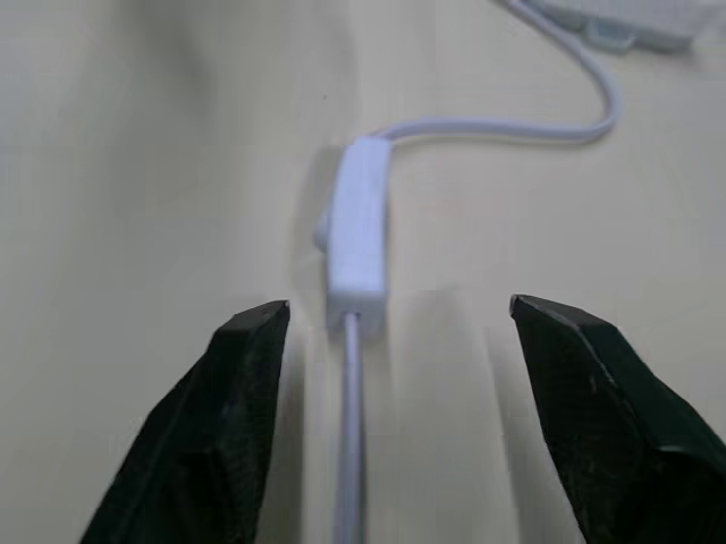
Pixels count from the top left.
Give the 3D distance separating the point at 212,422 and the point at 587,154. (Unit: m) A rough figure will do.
Approx. 0.18 m.
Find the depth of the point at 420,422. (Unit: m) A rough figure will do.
Approx. 0.12 m.
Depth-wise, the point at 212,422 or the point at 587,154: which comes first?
The point at 212,422.
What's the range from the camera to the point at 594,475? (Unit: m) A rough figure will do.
Approx. 0.07 m.
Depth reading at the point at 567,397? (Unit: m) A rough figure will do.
Approx. 0.08 m.
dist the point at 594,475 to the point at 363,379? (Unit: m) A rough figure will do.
Approx. 0.06 m.
